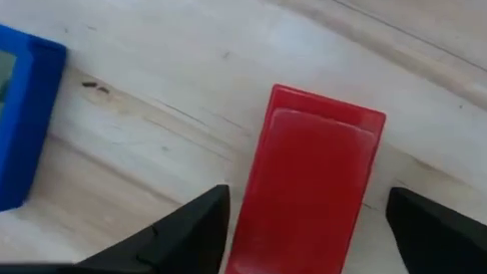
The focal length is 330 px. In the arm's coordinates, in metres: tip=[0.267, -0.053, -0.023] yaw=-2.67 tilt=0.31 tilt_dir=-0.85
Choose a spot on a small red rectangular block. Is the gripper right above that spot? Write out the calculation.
Small red rectangular block: pixel (305, 195)
Spot straight below the gripper: (312, 200)
Error right in the picture ≈ -0.002 m
Error up in the picture ≈ 0.007 m
Picture right, in the arm's axes = (cos(yaw), sin(yaw)) = (cos(-2.67), sin(-2.67)) = (-0.891, -0.454)
Picture up, in the arm's axes = (-sin(yaw), cos(yaw)) = (0.454, -0.891)
Move = error right × picture right + error up × picture up = -0.002 × (-0.891, -0.454) + 0.007 × (0.454, -0.891) = (0.005, -0.005) m
New position = tip + move = (0.267, -0.053) + (0.005, -0.005) = (0.272, -0.058) m
Distance to move = √(0.005² + (-0.005)²) = 0.007 m
Lined up (within 0.02 m)? 0.007 < 0.02, so yes
